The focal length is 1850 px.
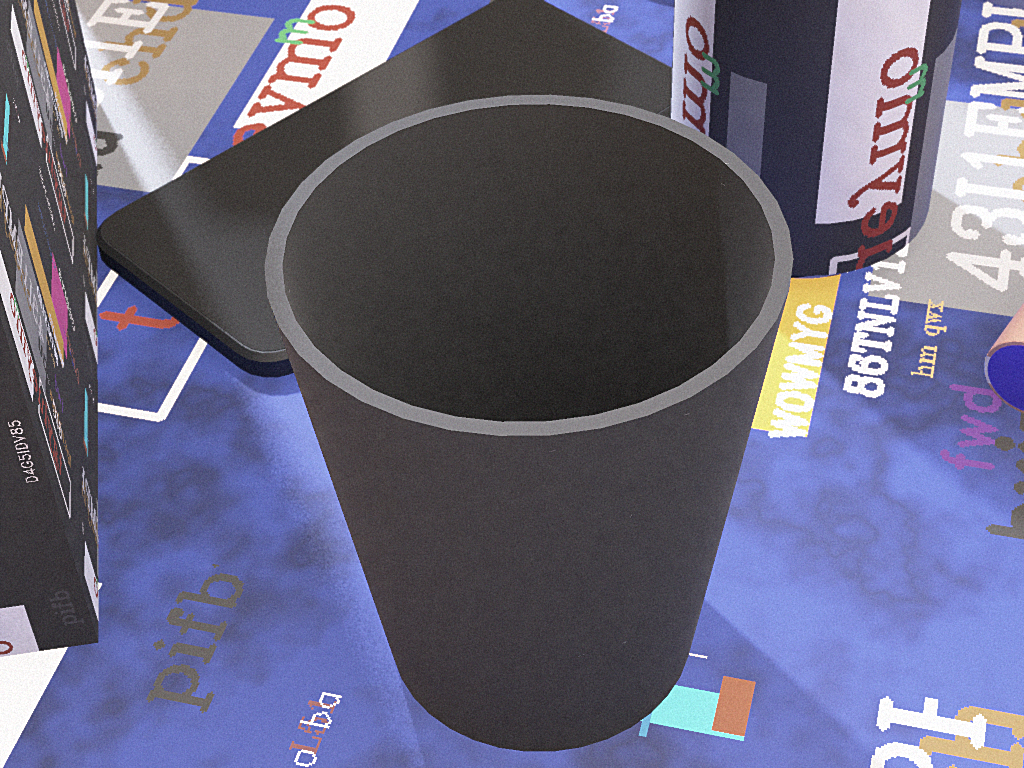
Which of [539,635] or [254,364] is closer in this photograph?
[539,635]

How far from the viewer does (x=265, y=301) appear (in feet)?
1.459

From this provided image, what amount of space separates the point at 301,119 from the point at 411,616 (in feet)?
0.661

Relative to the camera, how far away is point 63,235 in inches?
16.25

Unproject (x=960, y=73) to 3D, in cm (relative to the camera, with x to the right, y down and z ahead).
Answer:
(12.5, -8.7, 51.7)

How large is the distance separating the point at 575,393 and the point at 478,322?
27mm

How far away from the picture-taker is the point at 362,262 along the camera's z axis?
343 mm

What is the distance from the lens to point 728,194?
1.075ft

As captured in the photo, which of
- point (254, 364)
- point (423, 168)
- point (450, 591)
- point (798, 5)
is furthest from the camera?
point (254, 364)

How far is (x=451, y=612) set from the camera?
32.5 cm

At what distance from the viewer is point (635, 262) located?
354 mm

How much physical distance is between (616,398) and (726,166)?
66 millimetres

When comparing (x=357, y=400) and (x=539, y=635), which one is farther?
(x=539, y=635)

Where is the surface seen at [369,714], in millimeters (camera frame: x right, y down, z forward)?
(-28, 66, 367)

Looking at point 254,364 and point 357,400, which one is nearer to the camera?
point 357,400

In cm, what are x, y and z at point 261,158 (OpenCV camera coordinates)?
(-6.6, -5.9, 48.6)

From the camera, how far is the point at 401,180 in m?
0.342

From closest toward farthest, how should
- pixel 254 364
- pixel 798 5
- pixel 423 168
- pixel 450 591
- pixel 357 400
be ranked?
1. pixel 357 400
2. pixel 450 591
3. pixel 423 168
4. pixel 798 5
5. pixel 254 364

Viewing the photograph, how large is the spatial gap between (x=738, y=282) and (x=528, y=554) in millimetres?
65

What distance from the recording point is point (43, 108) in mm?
409

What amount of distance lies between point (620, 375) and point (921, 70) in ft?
0.355

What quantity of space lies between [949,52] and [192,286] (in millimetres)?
187

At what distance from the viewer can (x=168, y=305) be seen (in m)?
0.450
